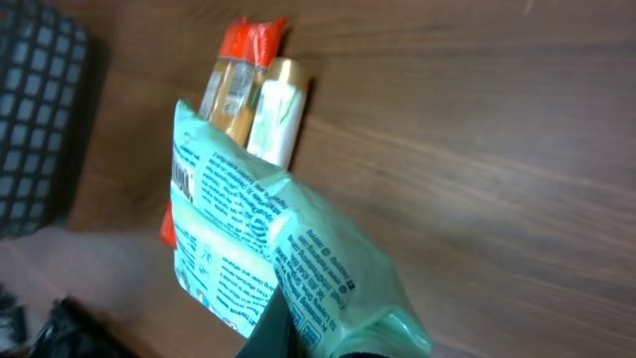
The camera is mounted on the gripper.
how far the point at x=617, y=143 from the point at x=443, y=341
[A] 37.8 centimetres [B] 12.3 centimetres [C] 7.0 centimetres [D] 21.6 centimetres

D

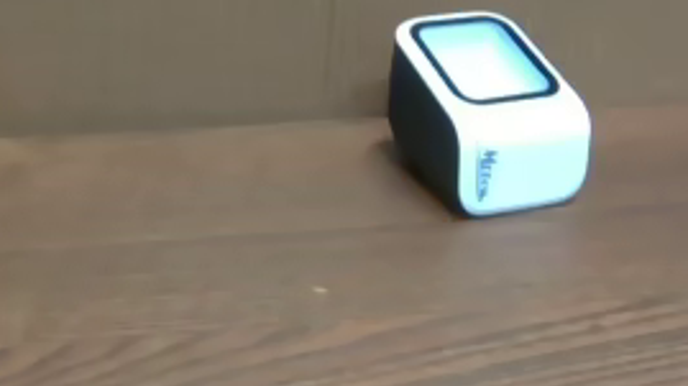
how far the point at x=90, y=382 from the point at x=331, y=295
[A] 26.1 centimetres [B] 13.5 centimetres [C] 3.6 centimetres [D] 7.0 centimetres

B

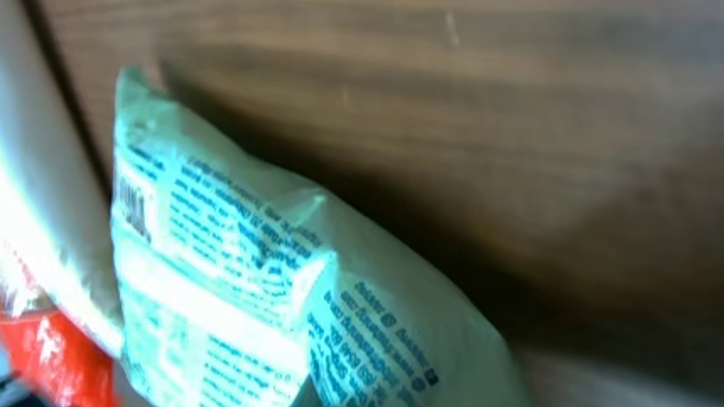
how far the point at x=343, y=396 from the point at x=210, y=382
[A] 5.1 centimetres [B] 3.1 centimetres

A

